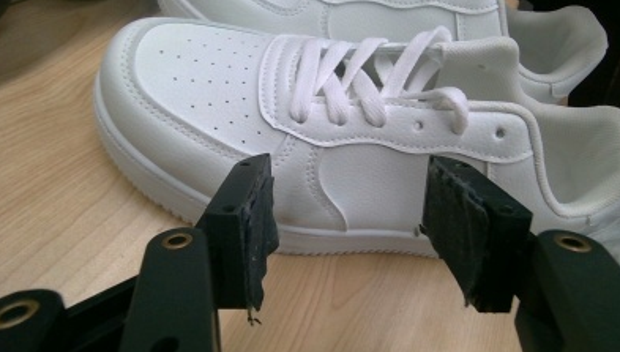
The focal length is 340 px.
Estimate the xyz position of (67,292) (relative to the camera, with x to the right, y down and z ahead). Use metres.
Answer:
(-0.103, 0.049, 0.145)

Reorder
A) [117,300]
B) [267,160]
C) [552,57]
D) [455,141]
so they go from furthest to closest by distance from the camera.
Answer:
[552,57] > [455,141] > [267,160] > [117,300]

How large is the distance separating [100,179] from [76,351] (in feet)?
0.431

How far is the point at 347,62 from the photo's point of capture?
0.154 m

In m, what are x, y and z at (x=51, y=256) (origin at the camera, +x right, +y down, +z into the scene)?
(-0.112, 0.035, 0.150)

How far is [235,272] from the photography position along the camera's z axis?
76 millimetres

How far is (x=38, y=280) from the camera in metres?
0.144

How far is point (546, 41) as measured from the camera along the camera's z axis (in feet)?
0.782

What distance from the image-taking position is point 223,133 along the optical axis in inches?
5.66

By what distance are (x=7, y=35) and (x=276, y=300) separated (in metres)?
0.206

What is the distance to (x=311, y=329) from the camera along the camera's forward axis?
0.170 metres

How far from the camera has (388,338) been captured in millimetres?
181

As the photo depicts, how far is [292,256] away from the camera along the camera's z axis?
184 mm

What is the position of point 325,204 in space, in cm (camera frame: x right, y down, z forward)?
(0.7, 1.3, 15.6)

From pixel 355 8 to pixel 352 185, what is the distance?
103mm

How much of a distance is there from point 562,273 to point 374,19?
16.6 centimetres

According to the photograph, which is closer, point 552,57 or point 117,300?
point 117,300

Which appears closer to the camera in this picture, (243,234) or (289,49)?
(243,234)

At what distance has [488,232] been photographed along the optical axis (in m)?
0.075

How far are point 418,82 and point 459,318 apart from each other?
0.140m

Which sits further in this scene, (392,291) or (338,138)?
(392,291)

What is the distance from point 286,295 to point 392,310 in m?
0.061

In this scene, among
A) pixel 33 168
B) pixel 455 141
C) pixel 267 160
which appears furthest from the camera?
pixel 33 168
